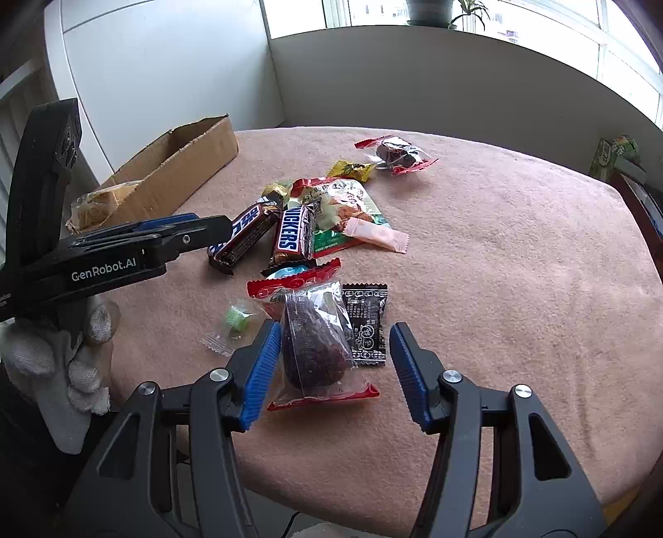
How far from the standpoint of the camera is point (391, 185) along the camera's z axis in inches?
9.55

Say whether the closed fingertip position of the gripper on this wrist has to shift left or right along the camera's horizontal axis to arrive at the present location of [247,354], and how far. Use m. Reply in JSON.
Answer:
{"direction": "left", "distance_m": 0.034}

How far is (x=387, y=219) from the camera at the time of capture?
0.692 feet

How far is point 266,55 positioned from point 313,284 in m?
0.845

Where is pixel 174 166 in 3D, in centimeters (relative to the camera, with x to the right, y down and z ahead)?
(-18.5, -11.1, 24.2)

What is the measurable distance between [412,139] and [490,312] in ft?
0.856

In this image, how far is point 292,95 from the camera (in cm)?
72.9

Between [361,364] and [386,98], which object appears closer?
[361,364]

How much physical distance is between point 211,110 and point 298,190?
1.603 ft

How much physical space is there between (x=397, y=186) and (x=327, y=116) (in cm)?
66.4

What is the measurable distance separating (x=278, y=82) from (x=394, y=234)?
0.810m

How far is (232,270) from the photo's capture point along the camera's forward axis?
19.0 cm

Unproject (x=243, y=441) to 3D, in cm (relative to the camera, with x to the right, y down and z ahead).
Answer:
(-4.9, 9.9, 10.9)

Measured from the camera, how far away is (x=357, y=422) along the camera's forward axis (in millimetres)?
113

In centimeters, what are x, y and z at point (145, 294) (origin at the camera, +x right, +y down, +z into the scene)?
(-17.0, 3.0, 18.5)

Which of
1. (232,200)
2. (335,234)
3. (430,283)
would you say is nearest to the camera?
(430,283)

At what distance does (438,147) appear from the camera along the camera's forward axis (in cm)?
28.8

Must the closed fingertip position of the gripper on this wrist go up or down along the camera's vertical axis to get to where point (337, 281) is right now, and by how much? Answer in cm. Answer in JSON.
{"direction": "up", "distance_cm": 2.6}

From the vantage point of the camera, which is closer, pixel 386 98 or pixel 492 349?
pixel 492 349

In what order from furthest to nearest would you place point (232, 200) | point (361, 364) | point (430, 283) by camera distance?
point (232, 200) > point (430, 283) > point (361, 364)

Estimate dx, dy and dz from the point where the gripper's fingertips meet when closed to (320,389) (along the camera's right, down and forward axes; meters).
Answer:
(-0.007, 0.023, -0.021)

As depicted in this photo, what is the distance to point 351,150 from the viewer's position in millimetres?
302

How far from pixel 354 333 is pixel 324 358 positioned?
0.033 m

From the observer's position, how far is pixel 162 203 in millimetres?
245

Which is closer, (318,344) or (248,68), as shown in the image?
(318,344)

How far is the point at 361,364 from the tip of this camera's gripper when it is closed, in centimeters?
2.7

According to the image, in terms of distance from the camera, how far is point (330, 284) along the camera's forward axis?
0.137 meters
